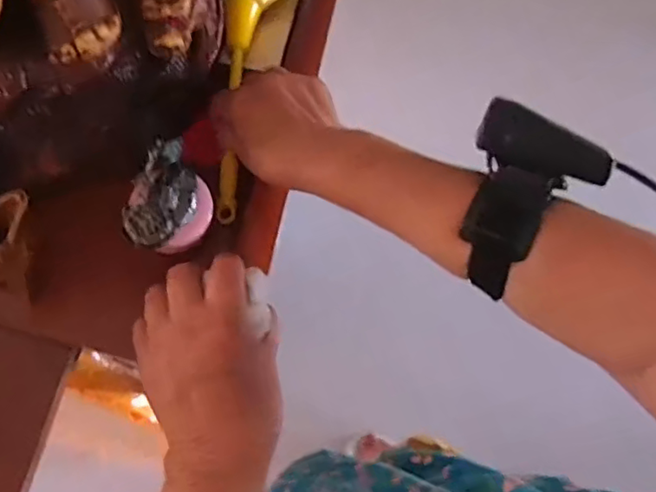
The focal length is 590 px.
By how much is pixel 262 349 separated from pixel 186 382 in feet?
0.162

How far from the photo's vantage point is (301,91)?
0.403 m

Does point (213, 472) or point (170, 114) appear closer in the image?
point (213, 472)

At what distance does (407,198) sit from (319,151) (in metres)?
0.061

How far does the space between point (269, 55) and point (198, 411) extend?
0.327 m

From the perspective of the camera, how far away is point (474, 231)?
13.42 inches

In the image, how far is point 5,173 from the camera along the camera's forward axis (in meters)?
0.388

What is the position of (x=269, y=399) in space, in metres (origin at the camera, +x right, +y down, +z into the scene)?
(-0.037, 0.088, 0.358)

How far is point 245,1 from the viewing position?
1.565ft

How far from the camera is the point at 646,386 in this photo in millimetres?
342

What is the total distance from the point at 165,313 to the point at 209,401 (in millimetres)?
58

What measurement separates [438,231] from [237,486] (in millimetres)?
179

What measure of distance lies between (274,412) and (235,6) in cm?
32.3

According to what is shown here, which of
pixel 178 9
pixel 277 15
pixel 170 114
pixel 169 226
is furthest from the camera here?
pixel 277 15

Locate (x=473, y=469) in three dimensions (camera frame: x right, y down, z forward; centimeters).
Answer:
(13.6, 21.4, 64.7)

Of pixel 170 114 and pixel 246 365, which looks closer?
pixel 246 365

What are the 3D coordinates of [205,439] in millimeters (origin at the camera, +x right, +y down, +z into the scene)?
(-69, 104, 332)

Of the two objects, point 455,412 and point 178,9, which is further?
point 455,412

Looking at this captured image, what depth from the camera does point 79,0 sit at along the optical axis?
30.2 cm

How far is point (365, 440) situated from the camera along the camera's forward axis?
119.9 centimetres

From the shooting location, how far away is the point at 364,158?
0.355 m

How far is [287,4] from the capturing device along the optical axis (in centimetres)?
51.9

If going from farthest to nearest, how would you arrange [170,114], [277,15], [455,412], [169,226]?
[455,412] > [277,15] > [170,114] > [169,226]
